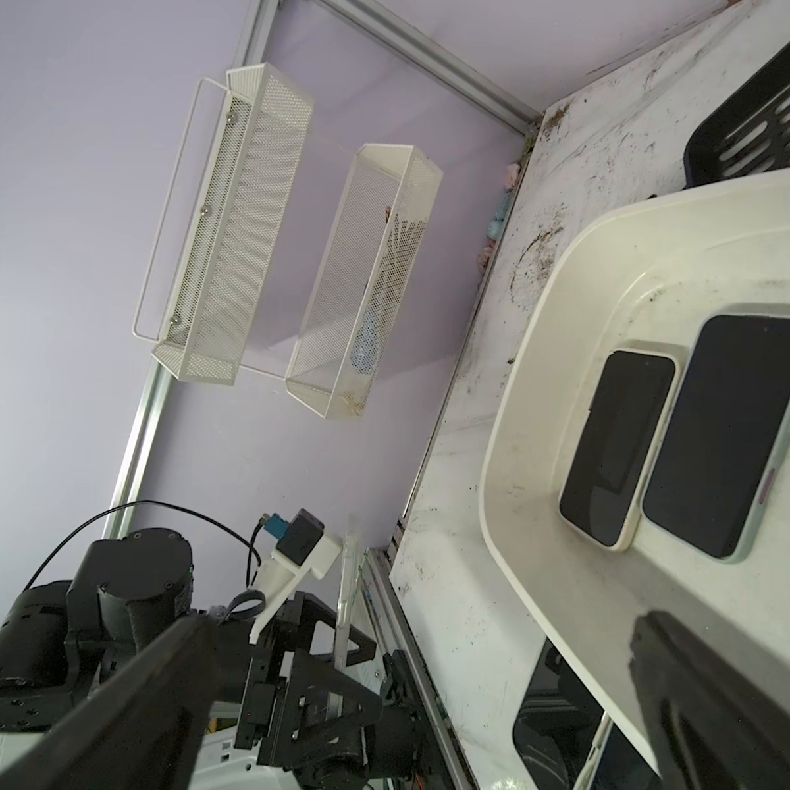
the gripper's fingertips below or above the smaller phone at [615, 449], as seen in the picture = below
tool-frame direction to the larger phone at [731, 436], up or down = down
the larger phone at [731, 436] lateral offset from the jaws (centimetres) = right by 20.4
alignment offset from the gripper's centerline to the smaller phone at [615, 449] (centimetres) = right by 16.2 and down by 12.1
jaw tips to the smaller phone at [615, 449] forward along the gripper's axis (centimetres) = 24.8
